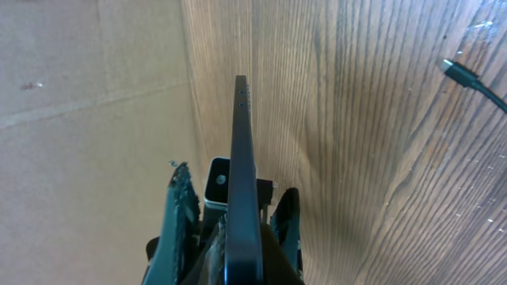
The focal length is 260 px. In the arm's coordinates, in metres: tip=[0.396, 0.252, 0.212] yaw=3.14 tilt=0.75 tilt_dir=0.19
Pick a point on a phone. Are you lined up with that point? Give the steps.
Phone: at (241, 158)
Going straight down, the gripper lands at: (415, 85)
Offset right in the picture ≈ -0.015 m
Offset up in the picture ≈ 0.022 m, ignoring height (the point only appears below the landing spot because of the viewpoint)
Picture right, in the arm's axes = (cos(yaw), sin(yaw)) = (cos(3.14), sin(3.14)) = (-1.000, 0.002)
Picture up, in the arm's axes = (-sin(yaw), cos(yaw)) = (-0.002, -1.000)
Move = offset right × picture right + offset up × picture up = -0.015 × (-1.000, 0.002) + 0.022 × (-0.002, -1.000) = (0.015, -0.022) m
Target = tip + move = (0.396, 0.252) + (0.015, -0.022) = (0.411, 0.230) m
Distance to move = √(0.015² + (-0.022)²) = 0.027 m
Lined up (within 0.02 m)? 0.027 ≥ 0.02, so no
